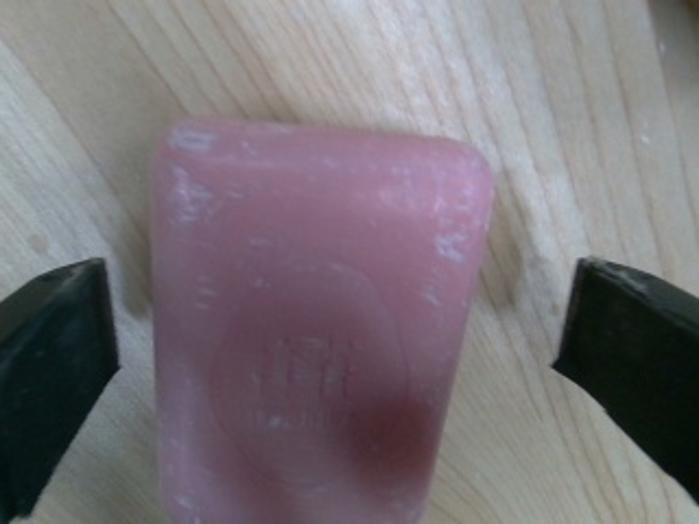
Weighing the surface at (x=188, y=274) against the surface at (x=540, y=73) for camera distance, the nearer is the surface at (x=188, y=274).
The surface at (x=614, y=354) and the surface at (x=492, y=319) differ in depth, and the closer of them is the surface at (x=614, y=354).
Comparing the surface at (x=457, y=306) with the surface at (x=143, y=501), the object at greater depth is the surface at (x=143, y=501).
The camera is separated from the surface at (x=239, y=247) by 6 cm.
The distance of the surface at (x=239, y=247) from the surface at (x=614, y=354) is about 6 cm.
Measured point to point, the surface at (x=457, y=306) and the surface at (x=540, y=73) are 5 cm apart.
